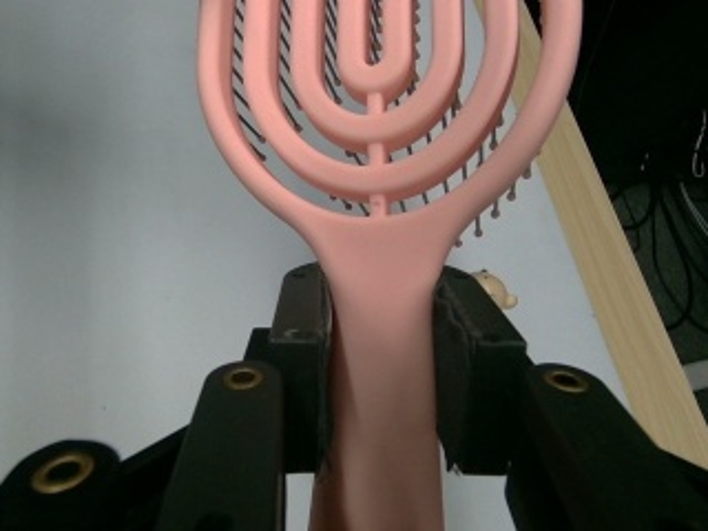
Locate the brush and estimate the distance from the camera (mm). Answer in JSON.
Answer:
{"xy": [379, 133], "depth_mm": 83}

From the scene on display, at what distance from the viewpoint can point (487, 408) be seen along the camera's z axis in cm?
7.4

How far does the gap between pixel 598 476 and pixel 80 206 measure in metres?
0.33

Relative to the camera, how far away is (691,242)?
161.9cm

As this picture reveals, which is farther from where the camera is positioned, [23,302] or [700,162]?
[700,162]

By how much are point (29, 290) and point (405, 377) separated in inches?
10.95

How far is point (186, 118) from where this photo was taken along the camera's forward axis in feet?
1.15

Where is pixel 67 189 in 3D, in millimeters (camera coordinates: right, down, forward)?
(-187, -50, 302)

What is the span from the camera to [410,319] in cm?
8.2

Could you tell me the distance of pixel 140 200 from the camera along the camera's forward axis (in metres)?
0.32

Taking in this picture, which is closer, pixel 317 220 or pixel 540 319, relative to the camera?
pixel 317 220

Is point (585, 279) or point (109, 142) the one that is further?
point (585, 279)

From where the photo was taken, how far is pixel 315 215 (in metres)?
0.08

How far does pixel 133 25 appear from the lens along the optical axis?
363mm

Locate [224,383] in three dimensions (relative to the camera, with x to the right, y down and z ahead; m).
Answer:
(-0.018, 0.017, 0.067)

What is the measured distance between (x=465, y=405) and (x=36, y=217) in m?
0.31

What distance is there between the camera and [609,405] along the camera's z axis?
0.07 metres

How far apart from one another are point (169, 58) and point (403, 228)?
35.6cm
